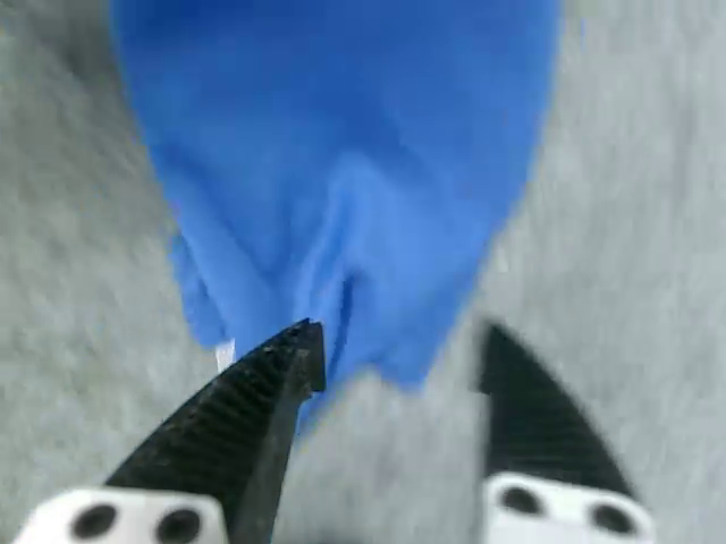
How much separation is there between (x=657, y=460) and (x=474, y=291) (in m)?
0.147

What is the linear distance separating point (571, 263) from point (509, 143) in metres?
0.063

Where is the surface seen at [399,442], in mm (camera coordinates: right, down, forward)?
(21, 85, 244)

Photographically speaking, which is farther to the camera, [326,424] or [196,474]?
[326,424]

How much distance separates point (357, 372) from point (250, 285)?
2.50 inches

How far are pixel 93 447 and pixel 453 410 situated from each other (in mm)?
160

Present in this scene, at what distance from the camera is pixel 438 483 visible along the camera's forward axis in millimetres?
255

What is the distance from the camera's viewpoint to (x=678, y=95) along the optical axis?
0.215m

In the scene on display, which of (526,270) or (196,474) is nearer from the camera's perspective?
(196,474)

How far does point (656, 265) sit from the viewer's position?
0.238m

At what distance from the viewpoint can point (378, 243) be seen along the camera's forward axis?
0.210 metres

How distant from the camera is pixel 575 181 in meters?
0.220

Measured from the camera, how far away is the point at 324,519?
9.82 inches

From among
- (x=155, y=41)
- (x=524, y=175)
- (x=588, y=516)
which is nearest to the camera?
(x=588, y=516)

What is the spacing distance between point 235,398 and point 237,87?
0.125 metres

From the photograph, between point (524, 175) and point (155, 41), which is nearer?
point (155, 41)

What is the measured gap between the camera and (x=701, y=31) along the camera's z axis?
20.8cm

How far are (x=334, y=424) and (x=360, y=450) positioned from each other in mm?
20

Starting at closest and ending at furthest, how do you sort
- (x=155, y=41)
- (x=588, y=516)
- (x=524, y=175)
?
(x=588, y=516)
(x=155, y=41)
(x=524, y=175)

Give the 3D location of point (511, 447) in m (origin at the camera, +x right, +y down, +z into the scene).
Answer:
(0.027, 0.032, 0.089)

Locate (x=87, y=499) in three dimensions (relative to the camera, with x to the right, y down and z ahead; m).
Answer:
(-0.039, 0.034, 0.074)

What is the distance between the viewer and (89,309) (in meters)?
0.204

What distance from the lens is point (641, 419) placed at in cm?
26.3
